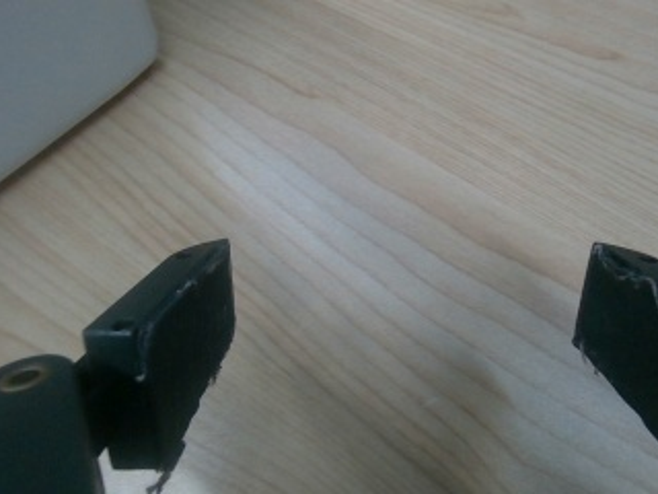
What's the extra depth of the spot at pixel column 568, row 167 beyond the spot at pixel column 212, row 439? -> 3.5 cm
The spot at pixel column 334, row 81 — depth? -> 17.6 cm
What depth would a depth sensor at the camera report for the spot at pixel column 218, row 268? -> 9.0 cm
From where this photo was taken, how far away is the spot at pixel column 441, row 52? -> 18.2 cm
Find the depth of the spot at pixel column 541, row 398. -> 11.8 cm
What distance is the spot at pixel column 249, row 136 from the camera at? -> 16.5 cm
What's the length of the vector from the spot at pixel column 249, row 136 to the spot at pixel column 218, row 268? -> 8.7 cm
